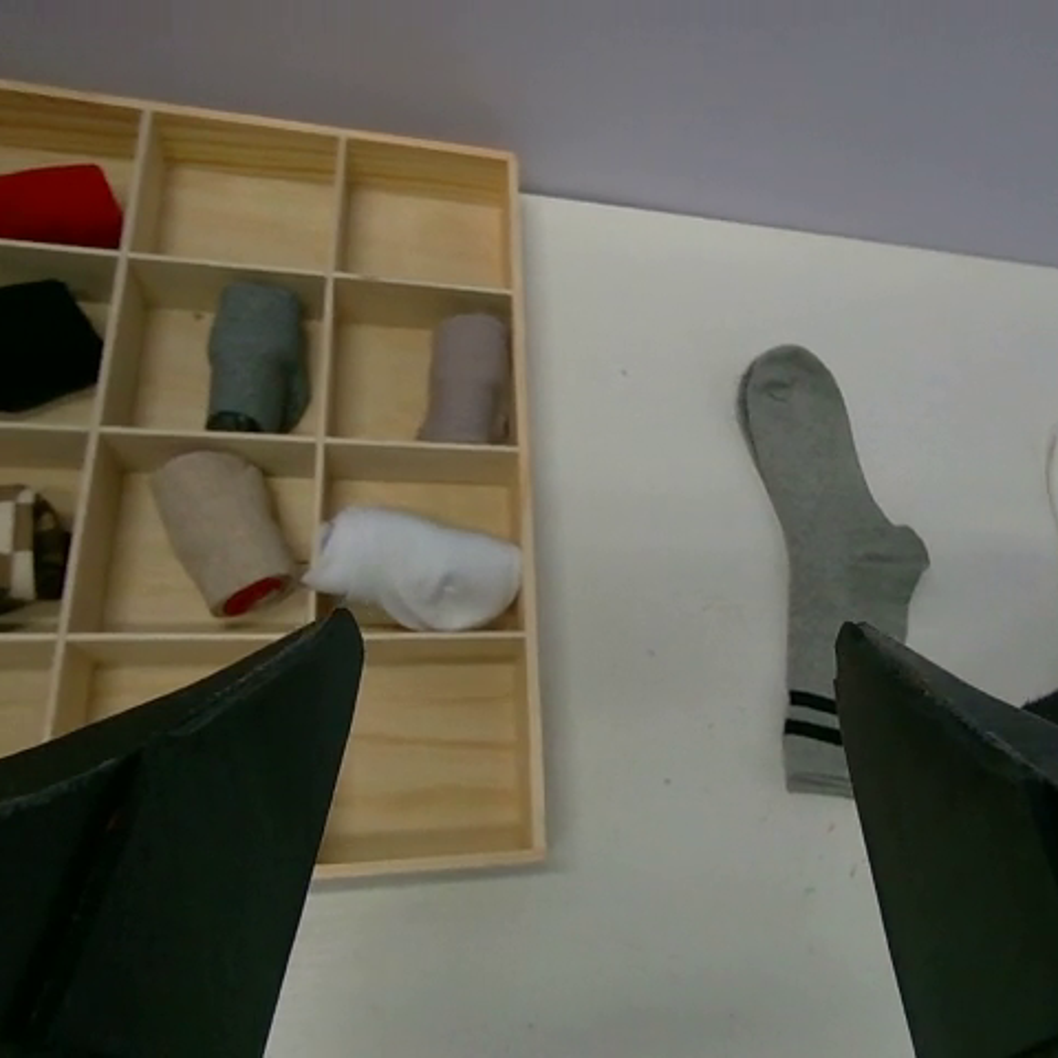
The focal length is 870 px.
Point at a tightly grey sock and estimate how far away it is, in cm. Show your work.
Location: (856, 563)
Edge pixels: (790, 574), (925, 555)
Size in pixels = sqrt((925 - 790)**2 + (574 - 555)**2) = 136 px
Physical size ~ 9.5 cm
Distance = focal length * physical size / size in pixels = 870 * 9.5 / 136 = 60.8 cm
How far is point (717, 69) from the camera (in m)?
0.538
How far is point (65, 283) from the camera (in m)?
0.467
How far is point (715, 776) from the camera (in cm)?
50.4
